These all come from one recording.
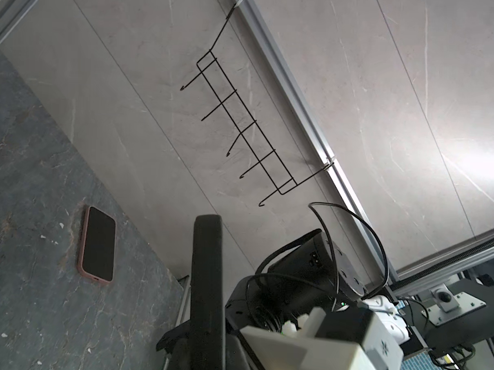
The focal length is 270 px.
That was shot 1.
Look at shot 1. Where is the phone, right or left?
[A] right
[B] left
B

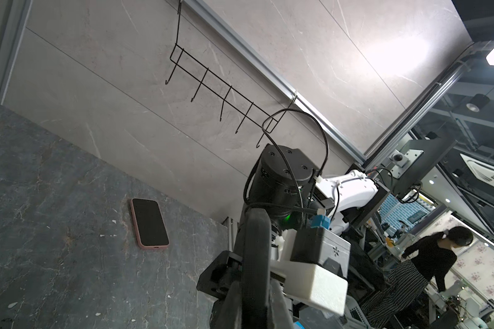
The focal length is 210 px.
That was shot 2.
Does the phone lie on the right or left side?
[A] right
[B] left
B

